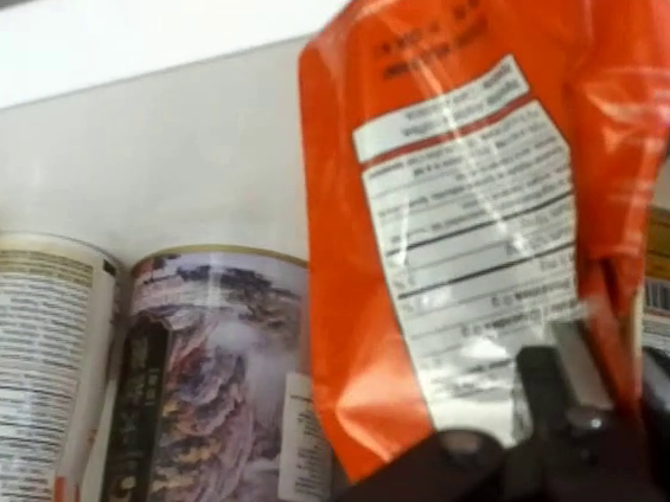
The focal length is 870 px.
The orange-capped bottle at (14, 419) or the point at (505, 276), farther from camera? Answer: Probably the orange-capped bottle at (14, 419).
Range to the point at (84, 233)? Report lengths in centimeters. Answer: Maybe 36.2 cm.
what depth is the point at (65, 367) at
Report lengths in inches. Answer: 13.9 in, roughly.
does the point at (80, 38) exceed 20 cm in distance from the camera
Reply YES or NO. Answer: YES
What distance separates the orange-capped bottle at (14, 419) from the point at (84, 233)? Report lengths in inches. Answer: I get 3.0 in.
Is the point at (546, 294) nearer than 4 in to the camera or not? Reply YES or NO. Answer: NO
